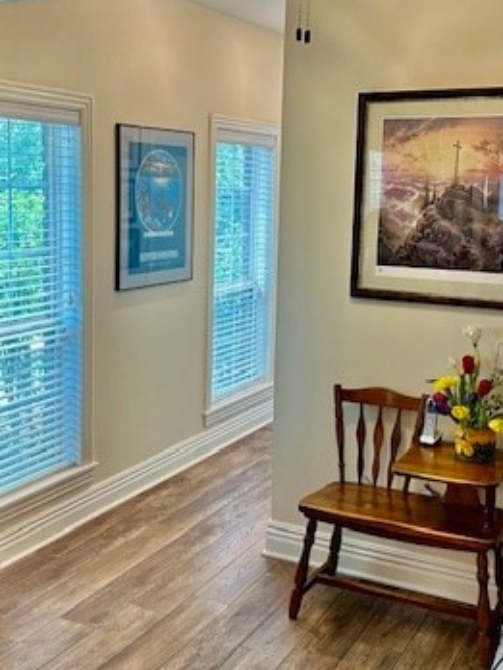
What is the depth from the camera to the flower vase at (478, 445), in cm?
321.1
